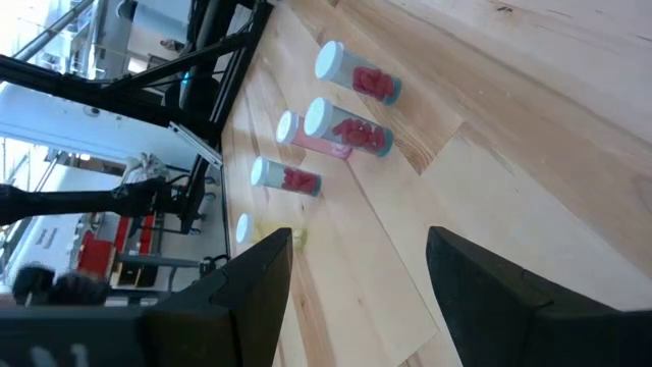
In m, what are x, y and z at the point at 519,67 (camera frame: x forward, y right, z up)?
(0.164, 0.097, 0.059)

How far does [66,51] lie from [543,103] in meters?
3.862

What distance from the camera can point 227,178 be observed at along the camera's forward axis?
630mm

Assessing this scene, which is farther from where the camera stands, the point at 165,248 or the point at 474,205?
the point at 165,248

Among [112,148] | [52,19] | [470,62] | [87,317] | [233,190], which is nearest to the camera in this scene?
[87,317]

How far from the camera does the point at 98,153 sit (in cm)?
334.0

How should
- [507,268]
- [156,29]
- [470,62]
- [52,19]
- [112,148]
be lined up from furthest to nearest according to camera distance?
1. [112,148]
2. [52,19]
3. [156,29]
4. [470,62]
5. [507,268]

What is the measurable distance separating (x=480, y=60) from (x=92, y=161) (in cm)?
395.9

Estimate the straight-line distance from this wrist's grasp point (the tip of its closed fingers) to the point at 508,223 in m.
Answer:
0.085

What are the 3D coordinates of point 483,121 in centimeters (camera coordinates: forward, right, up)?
(17.5, 8.4, 3.4)

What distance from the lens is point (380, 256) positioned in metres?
0.221

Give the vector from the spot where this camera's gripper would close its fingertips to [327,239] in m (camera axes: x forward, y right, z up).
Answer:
(0.174, -0.010, -0.028)

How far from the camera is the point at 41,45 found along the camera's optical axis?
2.857 m

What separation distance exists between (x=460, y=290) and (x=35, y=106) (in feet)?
13.724

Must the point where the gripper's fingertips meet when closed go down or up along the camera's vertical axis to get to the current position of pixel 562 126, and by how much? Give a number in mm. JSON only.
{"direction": "up", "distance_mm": 44}

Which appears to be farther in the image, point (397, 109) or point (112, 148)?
point (112, 148)

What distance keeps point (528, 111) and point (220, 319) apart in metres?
0.162

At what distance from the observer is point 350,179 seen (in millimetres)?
272

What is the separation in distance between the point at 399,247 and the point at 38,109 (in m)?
4.093

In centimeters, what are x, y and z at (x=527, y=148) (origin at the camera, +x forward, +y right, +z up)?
(15.2, 9.3, 1.7)

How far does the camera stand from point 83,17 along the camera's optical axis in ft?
9.593

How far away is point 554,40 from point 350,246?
6.90 inches

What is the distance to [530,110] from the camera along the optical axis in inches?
6.07

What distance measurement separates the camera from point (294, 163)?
37.5 cm

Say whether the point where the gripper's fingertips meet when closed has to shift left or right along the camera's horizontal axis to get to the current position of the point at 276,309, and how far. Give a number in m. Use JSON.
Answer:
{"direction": "left", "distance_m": 0.024}

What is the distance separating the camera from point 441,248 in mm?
92

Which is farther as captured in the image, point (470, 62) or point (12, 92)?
point (12, 92)
